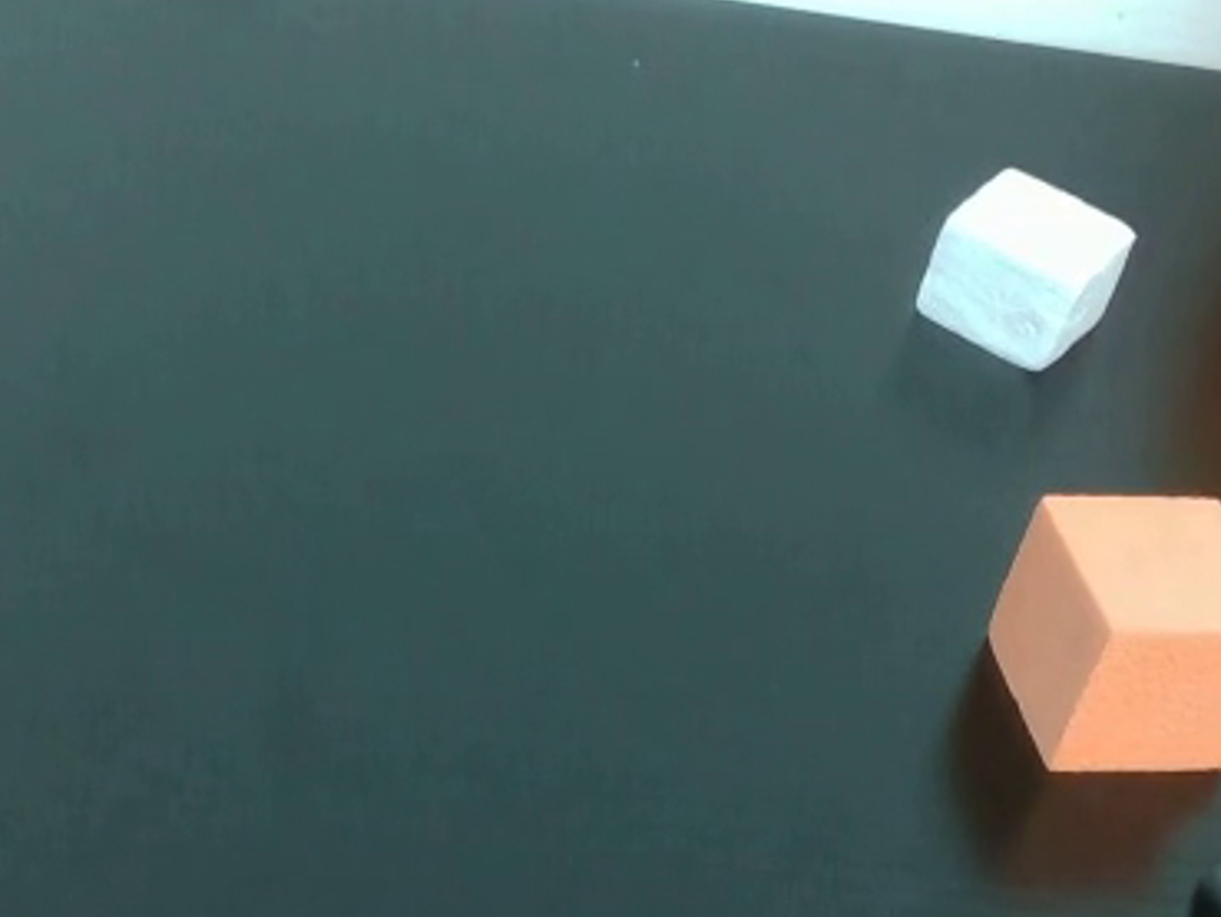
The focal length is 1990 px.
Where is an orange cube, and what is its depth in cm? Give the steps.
Location: (1133, 633)
Edge pixels: (1143, 498), (1143, 772)
Size in pixels = 772 - 498 = 274 px
Physical size ~ 5.1 cm
Distance = focal length * physical size / size in pixels = 1990 * 5.1 / 274 = 37.0 cm
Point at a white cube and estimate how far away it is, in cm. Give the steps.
Location: (1027, 266)
Edge pixels: (941, 229), (1104, 310)
Size in pixels = sqrt((1104 - 941)**2 + (310 - 229)**2) = 182 px
Physical size ~ 4.4 cm
Distance = focal length * physical size / size in pixels = 1990 * 4.4 / 182 = 48.1 cm
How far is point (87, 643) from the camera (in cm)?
35.7
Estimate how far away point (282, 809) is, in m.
0.335
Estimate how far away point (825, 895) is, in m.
0.337
